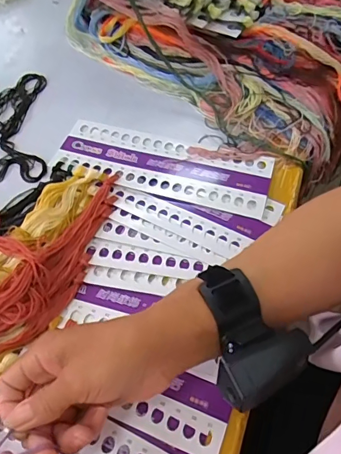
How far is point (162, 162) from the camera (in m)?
0.464
